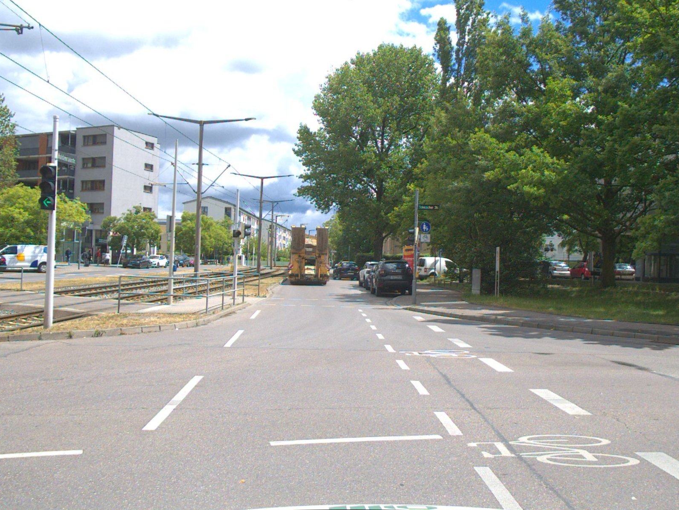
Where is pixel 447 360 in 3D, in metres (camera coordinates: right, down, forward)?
(1.76, 1.64, 11.22)

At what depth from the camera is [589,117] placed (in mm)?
24503

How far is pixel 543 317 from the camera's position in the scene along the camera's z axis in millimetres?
19193

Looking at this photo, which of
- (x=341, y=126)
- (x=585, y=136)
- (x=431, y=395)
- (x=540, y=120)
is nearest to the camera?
(x=431, y=395)

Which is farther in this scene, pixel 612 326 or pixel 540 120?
pixel 540 120

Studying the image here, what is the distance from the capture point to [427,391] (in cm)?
844

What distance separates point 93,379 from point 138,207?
2824 inches

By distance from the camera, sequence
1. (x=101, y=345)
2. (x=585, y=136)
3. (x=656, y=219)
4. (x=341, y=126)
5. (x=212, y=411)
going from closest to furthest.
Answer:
(x=212, y=411)
(x=101, y=345)
(x=656, y=219)
(x=585, y=136)
(x=341, y=126)

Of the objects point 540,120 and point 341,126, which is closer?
point 540,120

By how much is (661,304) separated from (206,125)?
95.5 ft

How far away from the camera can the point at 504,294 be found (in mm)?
29586

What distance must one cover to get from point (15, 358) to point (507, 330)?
10.7 meters

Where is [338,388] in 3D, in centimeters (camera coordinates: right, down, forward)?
(-1, 156, 846)

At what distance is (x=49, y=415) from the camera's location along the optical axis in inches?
265

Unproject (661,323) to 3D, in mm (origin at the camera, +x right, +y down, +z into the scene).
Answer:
(8422, 1700, 17837)

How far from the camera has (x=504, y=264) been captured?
95.1 feet

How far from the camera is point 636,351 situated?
1292 cm

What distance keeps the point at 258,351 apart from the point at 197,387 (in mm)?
3464

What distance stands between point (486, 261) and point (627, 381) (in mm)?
19784

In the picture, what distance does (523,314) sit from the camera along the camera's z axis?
20025 mm

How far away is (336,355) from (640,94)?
1701 centimetres

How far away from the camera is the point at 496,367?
10.4 metres

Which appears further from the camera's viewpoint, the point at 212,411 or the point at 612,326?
the point at 612,326
